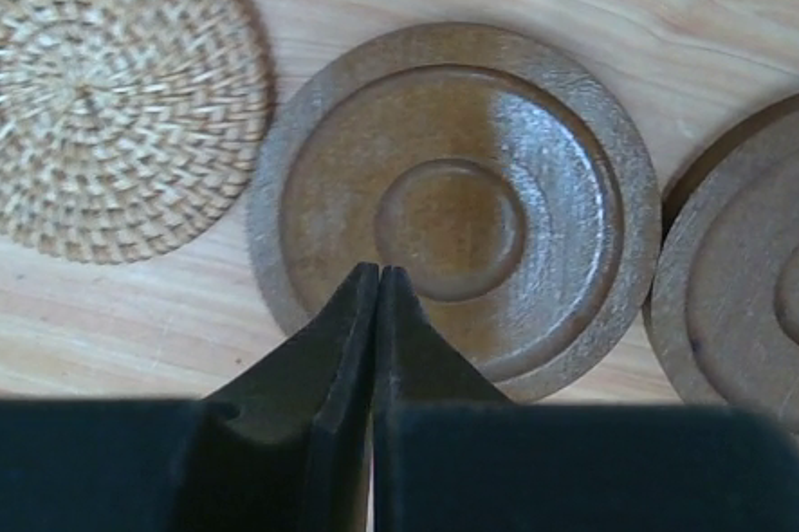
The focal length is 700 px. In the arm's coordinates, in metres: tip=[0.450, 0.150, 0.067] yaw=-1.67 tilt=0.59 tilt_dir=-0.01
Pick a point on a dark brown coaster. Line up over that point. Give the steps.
Dark brown coaster: at (460, 155)
Spot straight below the gripper: (394, 224)
Gap right in the picture: about 0.017 m
Gap up in the picture: about 0.019 m
Picture right, in the arm's axes = (cos(yaw), sin(yaw)) = (cos(-1.67), sin(-1.67)) = (-0.099, -0.995)
Picture up, in the arm's axes = (-sin(yaw), cos(yaw)) = (0.995, -0.099)
Move = gap right * picture right + gap up * picture up = 0.017 * (-0.099, -0.995) + 0.019 * (0.995, -0.099) = (0.017, -0.019) m
New position = tip + move = (0.450, 0.150) + (0.017, -0.019) = (0.467, 0.131) m
Length of the move = sqrt(0.017^2 + (-0.019)^2) = 0.025 m
Lined up to begin with (within 0.02 m)? 0.025 >= 0.02, so no
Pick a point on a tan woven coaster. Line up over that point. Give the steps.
Tan woven coaster: at (87, 65)
Spot straight below the gripper: (394, 224)
Gap right in the picture: about -0.081 m
Gap up in the picture: about 0.041 m
Picture right, in the arm's axes = (cos(yaw), sin(yaw)) = (cos(-1.67), sin(-1.67)) = (-0.099, -0.995)
Picture up, in the arm's axes = (-sin(yaw), cos(yaw)) = (0.995, -0.099)
Move = gap right * picture right + gap up * picture up = -0.081 * (-0.099, -0.995) + 0.041 * (0.995, -0.099) = (0.049, 0.077) m
New position = tip + move = (0.450, 0.150) + (0.049, 0.077) = (0.499, 0.227) m
Length of the move = sqrt(0.049^2 + 0.077^2) = 0.091 m
Lined up to begin with (within 0.02 m)? 0.091 >= 0.02, so no
